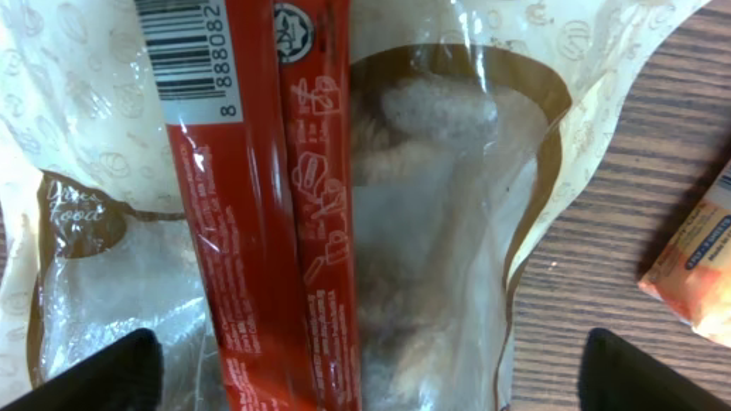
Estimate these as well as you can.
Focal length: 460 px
How far is the spot at pixel (243, 319) from where the picture was taken? (Unit: cm) Answer: about 7.2 centimetres
Work out how far the spot at pixel (682, 4) is from the camera's viewpoint. (Unit: cm) Answer: about 9.4 centimetres
I want the depth gap: how far behind the spot at pixel (320, 119) is the spot at pixel (590, 181)? (Unit: cm) Answer: about 4.7 centimetres
Give me the direct distance from the spot at pixel (320, 119) to the spot at pixel (243, 319). (Unit: cm) Answer: about 3.3 centimetres
